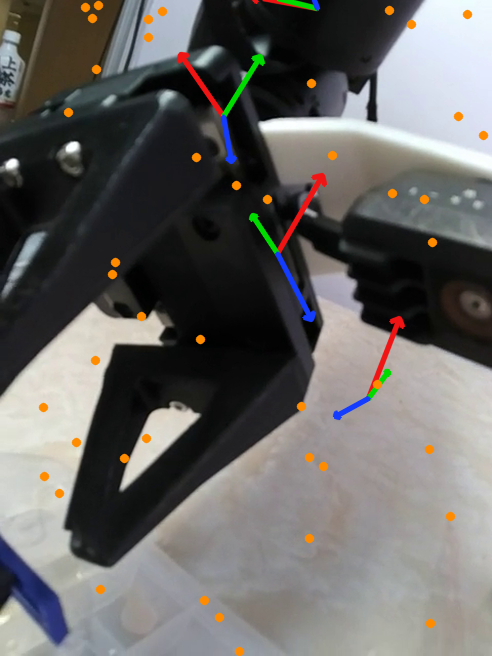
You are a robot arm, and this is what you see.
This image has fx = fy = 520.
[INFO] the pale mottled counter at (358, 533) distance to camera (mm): 238
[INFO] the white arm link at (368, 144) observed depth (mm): 120
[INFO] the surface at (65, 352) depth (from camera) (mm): 314
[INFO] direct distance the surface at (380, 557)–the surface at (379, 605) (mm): 32
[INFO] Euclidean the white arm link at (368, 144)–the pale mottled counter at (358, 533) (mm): 188
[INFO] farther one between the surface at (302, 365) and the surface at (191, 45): surface at (191, 45)
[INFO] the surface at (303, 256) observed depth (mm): 158
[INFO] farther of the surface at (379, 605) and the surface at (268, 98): surface at (379, 605)
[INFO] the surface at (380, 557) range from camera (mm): 226
